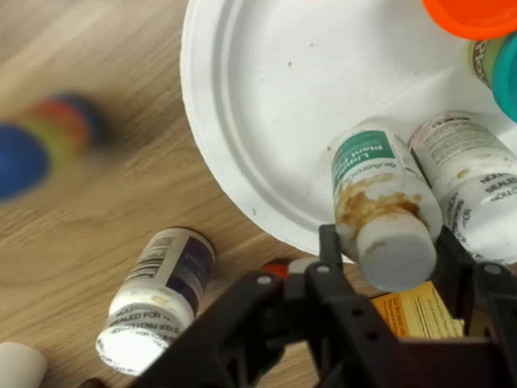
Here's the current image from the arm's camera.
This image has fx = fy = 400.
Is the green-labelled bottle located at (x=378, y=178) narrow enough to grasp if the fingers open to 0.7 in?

No.

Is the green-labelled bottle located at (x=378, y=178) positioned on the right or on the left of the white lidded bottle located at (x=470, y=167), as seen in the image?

left

